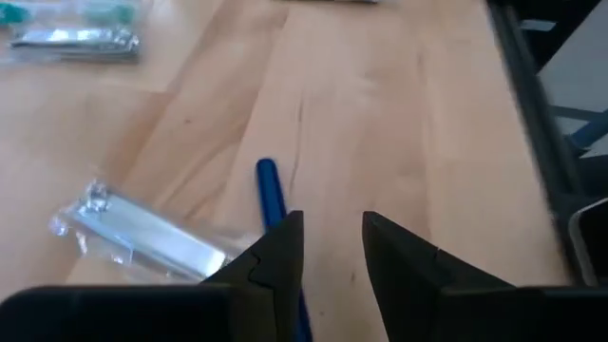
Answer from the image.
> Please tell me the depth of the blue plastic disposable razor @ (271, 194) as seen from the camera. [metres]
approximately 0.132 m
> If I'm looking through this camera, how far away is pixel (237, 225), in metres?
approximately 0.130 m
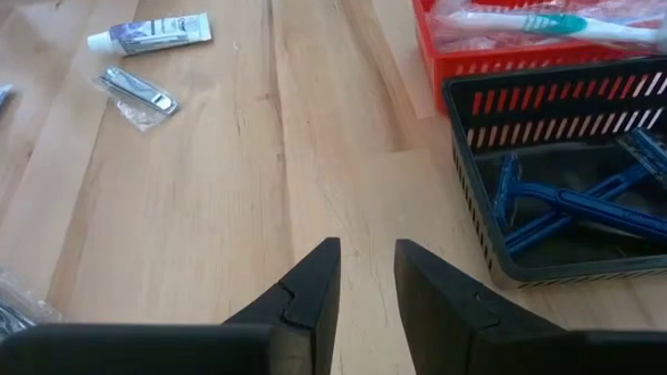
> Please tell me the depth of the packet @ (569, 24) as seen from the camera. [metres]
approximately 0.198 m
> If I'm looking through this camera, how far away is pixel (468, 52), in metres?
approximately 0.203 m
